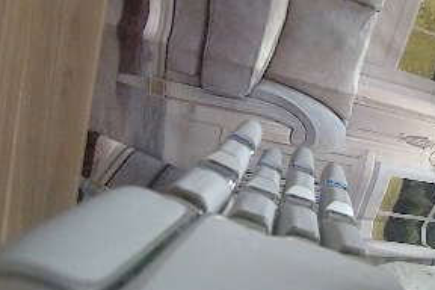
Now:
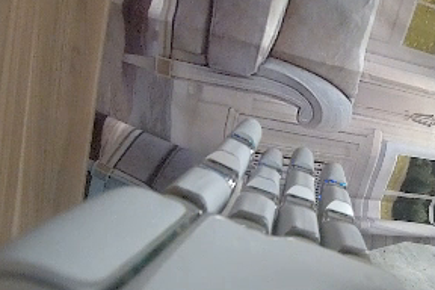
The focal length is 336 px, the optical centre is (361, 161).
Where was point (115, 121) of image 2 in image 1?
[107, 139]
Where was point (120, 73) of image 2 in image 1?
[113, 92]
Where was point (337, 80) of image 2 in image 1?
[331, 102]
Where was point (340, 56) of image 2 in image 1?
[334, 79]
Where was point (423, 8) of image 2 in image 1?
[418, 33]
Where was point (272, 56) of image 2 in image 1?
[266, 78]
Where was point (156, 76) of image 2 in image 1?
[149, 95]
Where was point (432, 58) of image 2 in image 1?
[427, 82]
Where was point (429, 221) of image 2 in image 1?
[421, 242]
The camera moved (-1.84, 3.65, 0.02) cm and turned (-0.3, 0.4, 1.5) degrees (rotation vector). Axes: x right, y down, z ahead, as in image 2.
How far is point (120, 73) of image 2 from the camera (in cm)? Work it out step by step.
Same point in image 1: (113, 92)
Lens distortion: small, but non-square pixels can throw off triangulation
Depth ≈ 54.6 cm
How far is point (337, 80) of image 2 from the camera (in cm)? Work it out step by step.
Same point in image 1: (331, 102)
Lens distortion: small, but non-square pixels can throw off triangulation
Depth ≈ 63.6 cm
